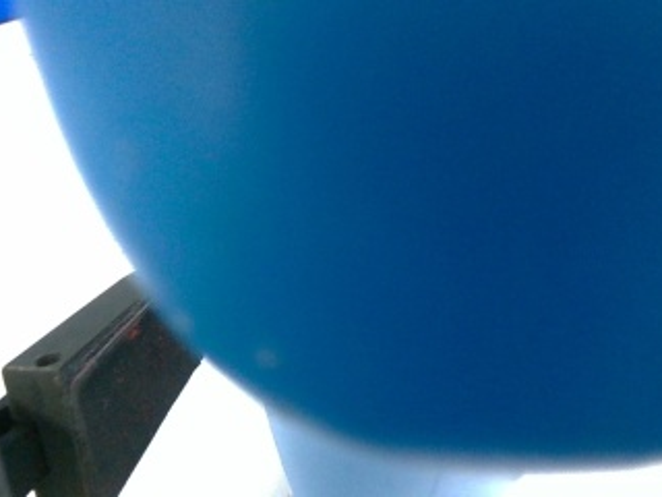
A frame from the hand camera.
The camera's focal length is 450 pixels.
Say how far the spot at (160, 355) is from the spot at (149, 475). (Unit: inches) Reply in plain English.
Straight-line distance, the spot at (160, 355) to the spot at (149, 475): 3.6 in.
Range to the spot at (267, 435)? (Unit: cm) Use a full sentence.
The spot at (267, 435) sits 15.4 cm from the camera.
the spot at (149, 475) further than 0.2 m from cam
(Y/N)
N.
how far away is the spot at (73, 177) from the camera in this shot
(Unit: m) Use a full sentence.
The distance from the camera to the spot at (73, 177) is 0.237 m.
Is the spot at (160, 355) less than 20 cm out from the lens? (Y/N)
Y.
